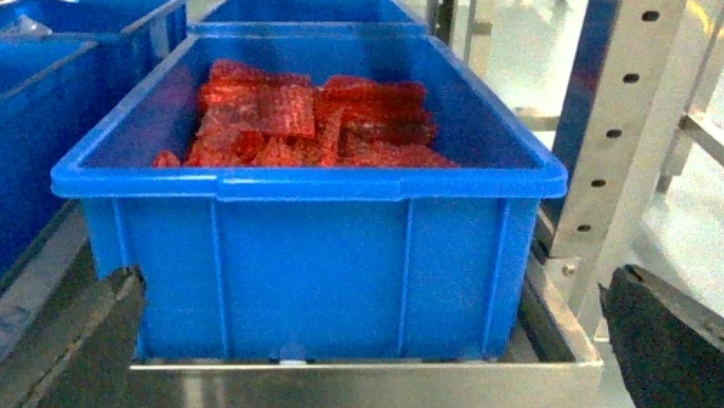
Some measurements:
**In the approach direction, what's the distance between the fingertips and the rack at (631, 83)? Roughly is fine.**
Approximately 0.34 metres.

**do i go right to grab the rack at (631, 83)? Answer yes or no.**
Yes.

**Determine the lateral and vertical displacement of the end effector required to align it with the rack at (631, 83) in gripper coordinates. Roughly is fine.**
Right: 0.22 metres / down: 0.11 metres.

